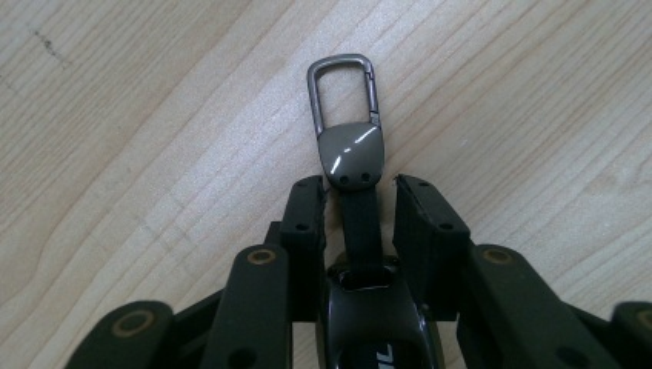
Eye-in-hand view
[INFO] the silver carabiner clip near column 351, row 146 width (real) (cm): 2.1
